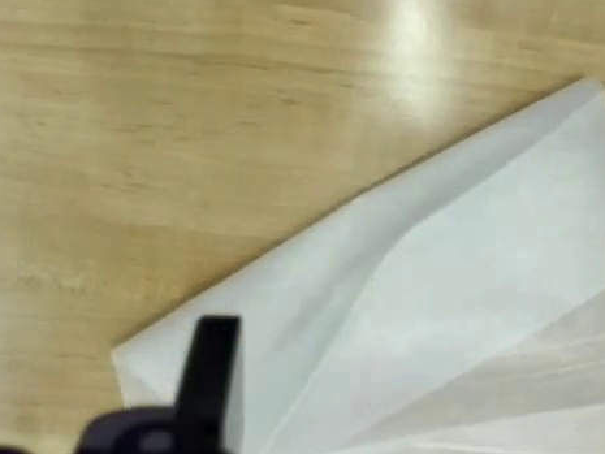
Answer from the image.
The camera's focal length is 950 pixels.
(1) What is the Euclidean distance between the spot at pixel (279, 377) and the white napkin at pixel (498, 311) (centimetres)? Digits only.
Solution: 8.2
(2) Camera-to-white napkin at pixel (498, 311) range (centimetres)? Digits only.
Solution: 33.9
(3) Between the spot at pixel (361, 52) and the spot at pixel (215, 331), which is at greater depth?
Solution: spot at pixel (361, 52)
(4) What is the distance between the camera and the spot at pixel (428, 445) (centimetres)? Digits only.
Solution: 34.8
(5) what is distance between the spot at pixel (215, 331) and the spot at pixel (361, 52)
Measure in centimetres. Digits only.
Solution: 19.3
(6) Can you tell how far the spot at pixel (17, 146) is from the camera (centimetres)? Digits only.
Solution: 32.6
(7) Range to the spot at pixel (397, 366) (centimetres)? Digits only.
Solution: 34.2
